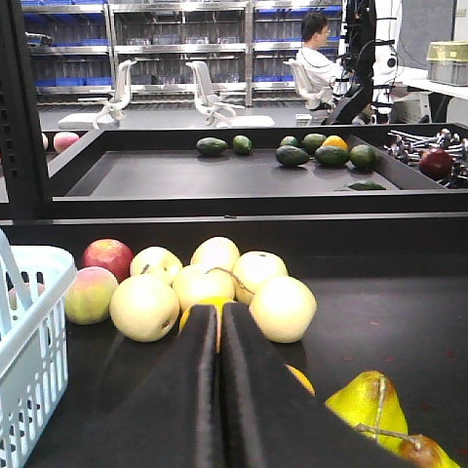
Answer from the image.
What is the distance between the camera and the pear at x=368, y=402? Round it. Looking through the camera, the pear at x=368, y=402 is about 0.40 m away.
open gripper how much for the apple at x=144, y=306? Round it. To grasp the apple at x=144, y=306, the gripper must open about 0.08 m.
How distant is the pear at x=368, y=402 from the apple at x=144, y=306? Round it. From the apple at x=144, y=306 to the pear at x=368, y=402 it is 0.28 m.
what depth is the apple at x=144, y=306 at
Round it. The image puts the apple at x=144, y=306 at a depth of 0.58 m.
